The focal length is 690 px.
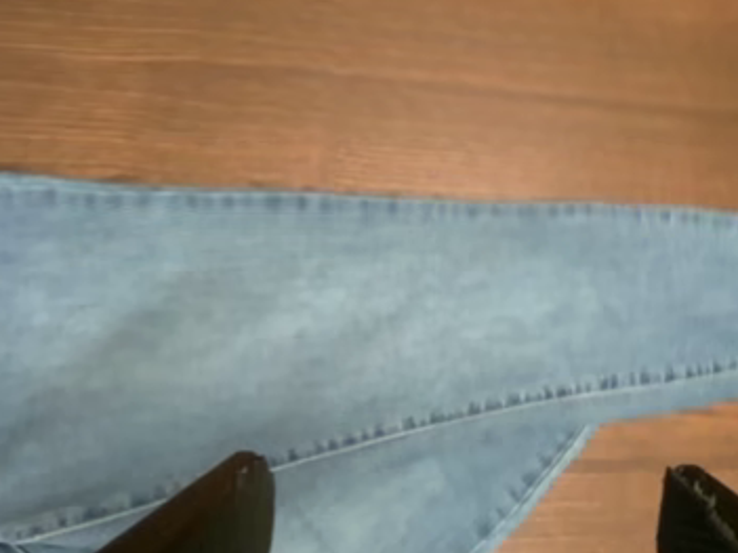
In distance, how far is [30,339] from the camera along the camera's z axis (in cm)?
46.5

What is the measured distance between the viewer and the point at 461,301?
0.497 meters

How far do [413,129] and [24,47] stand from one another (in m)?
0.270

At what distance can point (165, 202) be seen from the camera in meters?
0.486

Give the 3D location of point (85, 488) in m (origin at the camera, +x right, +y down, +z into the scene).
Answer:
(-0.171, 0.130, 0.455)

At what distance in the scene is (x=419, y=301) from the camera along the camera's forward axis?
1.618 feet

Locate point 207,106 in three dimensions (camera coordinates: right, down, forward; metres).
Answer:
(-0.112, -0.121, 0.500)

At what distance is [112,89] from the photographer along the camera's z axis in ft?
1.624

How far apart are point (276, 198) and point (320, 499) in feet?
0.678

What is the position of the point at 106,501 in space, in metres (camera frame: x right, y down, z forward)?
(-0.159, 0.138, 0.455)

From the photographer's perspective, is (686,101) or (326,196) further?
(686,101)

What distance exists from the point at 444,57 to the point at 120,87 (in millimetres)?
234

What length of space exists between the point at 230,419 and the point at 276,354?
0.051 metres

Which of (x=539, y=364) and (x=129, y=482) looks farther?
(x=539, y=364)

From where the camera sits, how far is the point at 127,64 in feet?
1.636

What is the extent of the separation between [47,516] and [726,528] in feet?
1.510

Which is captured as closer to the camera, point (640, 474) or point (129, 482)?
point (129, 482)

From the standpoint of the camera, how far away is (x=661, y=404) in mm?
501

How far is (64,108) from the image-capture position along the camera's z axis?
1.605 ft

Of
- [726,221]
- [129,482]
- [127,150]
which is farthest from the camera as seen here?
[726,221]

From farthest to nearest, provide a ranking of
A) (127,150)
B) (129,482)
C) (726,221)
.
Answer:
(726,221), (127,150), (129,482)

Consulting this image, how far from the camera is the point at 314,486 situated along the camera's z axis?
468 millimetres

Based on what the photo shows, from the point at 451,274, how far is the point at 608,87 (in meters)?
0.210
